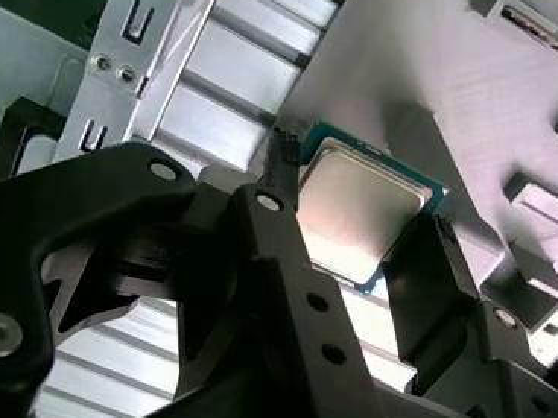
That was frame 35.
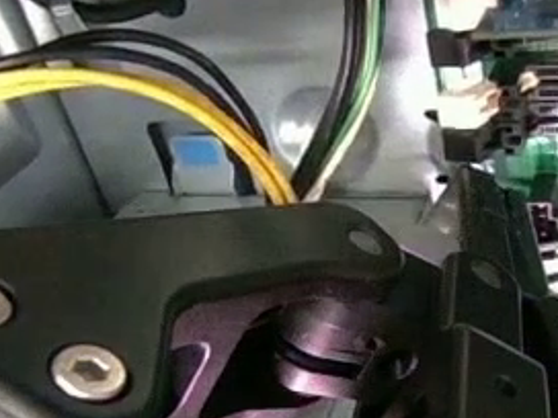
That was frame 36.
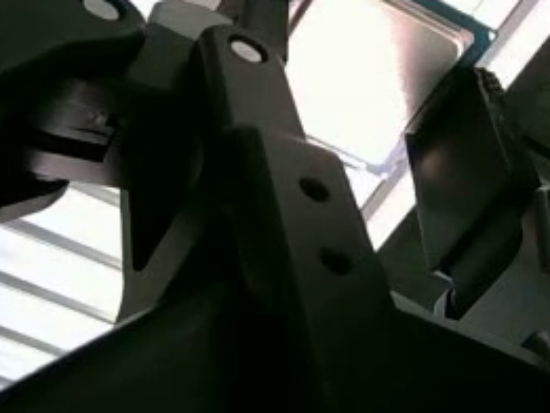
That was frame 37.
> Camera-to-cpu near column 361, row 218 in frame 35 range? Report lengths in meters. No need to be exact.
0.15m
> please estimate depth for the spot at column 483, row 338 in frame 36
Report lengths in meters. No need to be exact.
0.10m
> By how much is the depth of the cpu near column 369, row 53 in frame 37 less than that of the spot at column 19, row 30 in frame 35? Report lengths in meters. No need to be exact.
0.03m
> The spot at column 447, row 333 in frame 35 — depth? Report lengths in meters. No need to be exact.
0.12m
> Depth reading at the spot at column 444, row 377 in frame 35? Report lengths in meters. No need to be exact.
0.11m
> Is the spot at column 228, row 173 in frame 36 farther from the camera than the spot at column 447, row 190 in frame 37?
yes
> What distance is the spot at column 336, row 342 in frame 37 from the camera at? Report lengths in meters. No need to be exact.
0.07m
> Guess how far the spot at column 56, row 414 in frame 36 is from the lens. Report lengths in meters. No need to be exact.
0.07m
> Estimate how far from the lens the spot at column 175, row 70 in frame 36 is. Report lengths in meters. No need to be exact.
0.14m
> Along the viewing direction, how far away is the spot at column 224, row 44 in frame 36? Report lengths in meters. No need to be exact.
0.20m
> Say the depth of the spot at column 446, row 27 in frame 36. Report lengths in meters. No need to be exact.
0.15m
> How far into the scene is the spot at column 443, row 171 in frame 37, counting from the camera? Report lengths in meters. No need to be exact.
0.15m
